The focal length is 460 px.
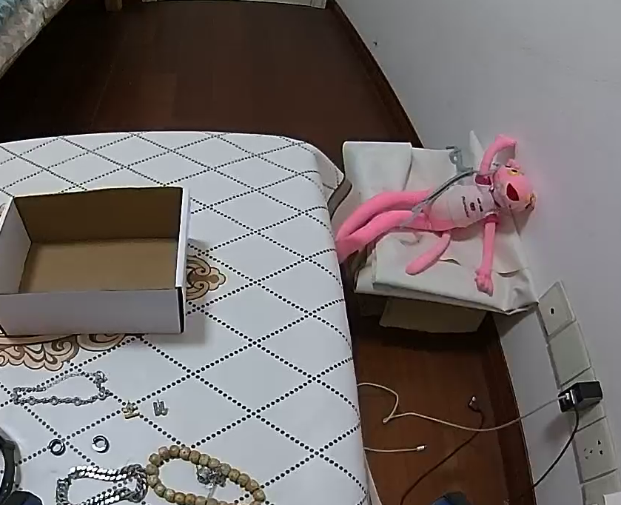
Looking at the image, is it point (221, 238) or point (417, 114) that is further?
point (417, 114)

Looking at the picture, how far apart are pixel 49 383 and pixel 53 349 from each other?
3.3cm

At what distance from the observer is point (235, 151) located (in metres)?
0.56

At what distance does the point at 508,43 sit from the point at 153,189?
2.749ft

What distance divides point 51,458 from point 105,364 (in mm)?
94

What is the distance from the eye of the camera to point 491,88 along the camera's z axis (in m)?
0.94

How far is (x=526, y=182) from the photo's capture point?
802 mm

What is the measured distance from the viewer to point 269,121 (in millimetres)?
1385

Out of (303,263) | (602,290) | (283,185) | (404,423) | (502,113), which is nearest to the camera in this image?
(303,263)

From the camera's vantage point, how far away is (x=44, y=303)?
32.0 centimetres

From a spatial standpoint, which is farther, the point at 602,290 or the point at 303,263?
the point at 602,290

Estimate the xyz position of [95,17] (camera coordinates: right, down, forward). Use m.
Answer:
(-0.942, -1.201, 1.821)

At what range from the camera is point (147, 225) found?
433 millimetres

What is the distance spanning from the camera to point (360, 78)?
1.71 metres

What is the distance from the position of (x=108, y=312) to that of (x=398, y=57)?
1.41m

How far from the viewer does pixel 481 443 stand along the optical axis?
0.83 metres

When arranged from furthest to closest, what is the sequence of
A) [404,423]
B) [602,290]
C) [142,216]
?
1. [404,423]
2. [602,290]
3. [142,216]

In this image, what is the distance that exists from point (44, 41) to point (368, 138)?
144.2 cm

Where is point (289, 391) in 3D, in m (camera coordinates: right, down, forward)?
(-0.017, 0.116, 0.372)

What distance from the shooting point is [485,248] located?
845 millimetres

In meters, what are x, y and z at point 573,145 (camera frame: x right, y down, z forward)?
(0.465, -0.214, 0.698)

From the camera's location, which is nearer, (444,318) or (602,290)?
(602,290)

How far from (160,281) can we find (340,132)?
111.1cm
